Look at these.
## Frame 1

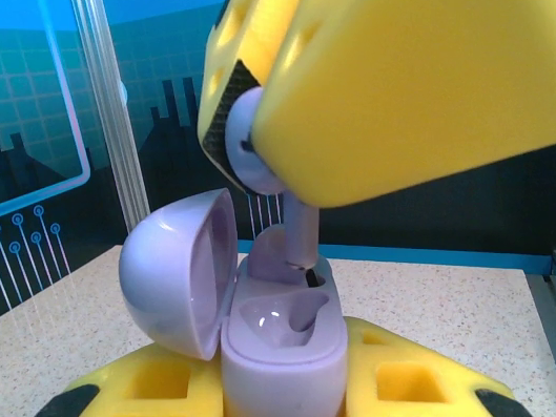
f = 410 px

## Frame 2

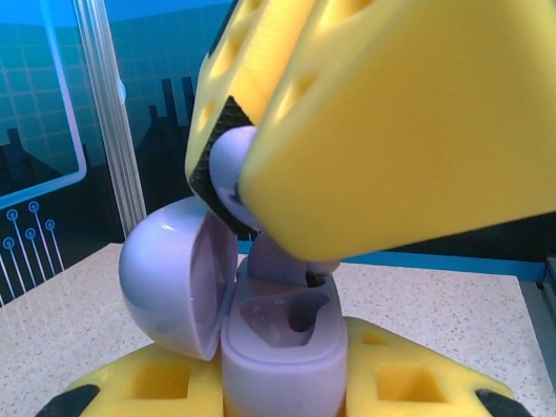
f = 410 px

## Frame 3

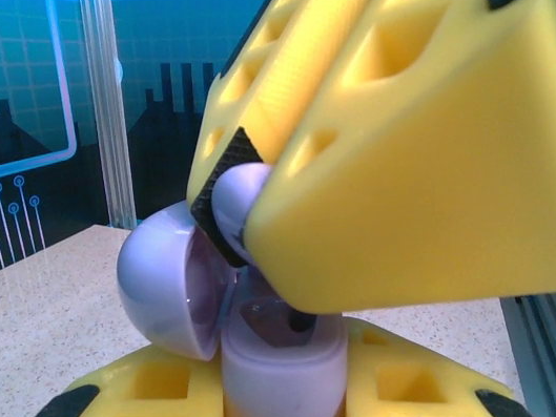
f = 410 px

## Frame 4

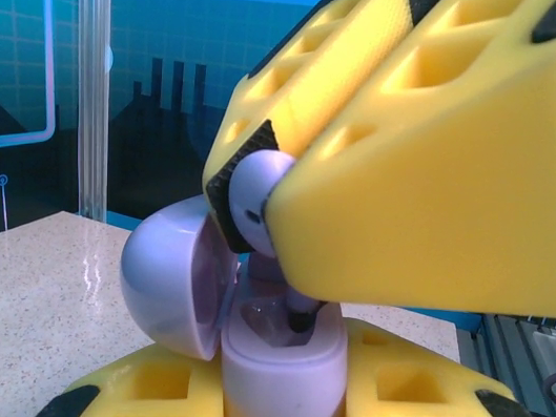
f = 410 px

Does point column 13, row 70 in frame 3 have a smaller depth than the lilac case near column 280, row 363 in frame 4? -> no
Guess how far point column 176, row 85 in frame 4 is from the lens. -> 70.5 cm
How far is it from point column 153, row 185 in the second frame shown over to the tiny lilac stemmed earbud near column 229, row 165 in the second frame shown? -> 79.8 cm
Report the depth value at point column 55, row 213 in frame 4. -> 75.4 cm
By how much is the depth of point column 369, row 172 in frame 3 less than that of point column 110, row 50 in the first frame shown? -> 69.4 cm
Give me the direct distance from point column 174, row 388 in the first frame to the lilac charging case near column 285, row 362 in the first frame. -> 2.3 cm
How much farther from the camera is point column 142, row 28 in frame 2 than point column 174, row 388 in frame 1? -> 63.5 cm
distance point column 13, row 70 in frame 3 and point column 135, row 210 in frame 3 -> 33.0 cm
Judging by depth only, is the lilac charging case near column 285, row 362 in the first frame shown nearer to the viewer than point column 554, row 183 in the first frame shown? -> yes
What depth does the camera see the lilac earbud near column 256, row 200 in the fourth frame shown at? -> 5.5 cm
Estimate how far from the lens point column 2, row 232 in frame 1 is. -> 60.6 cm
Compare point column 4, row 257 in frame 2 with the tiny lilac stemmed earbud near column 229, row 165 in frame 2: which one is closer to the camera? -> the tiny lilac stemmed earbud near column 229, row 165 in frame 2
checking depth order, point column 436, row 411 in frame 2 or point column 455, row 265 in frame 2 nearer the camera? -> point column 436, row 411 in frame 2
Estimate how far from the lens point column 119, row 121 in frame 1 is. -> 76.8 cm
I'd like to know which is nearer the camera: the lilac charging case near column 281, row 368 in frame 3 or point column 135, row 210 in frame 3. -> the lilac charging case near column 281, row 368 in frame 3
